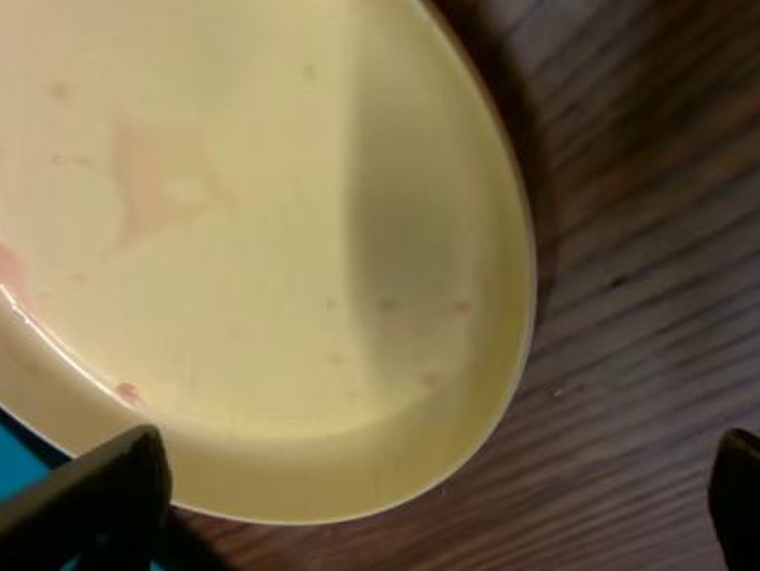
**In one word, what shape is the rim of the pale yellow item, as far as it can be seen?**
Curved

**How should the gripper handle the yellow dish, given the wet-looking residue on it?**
Grip it firmly but gently by the rim and keep it level so that nothing drips and it doesn't slip.

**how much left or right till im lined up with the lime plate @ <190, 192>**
2.6 inches to the left, roughly.

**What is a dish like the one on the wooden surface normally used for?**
It is normally used for holding or serving food.

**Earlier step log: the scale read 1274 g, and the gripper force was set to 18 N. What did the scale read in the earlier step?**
The scale read 1274 g.

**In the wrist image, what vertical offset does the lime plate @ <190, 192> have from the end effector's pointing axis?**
Offset is 0.8 inches up.

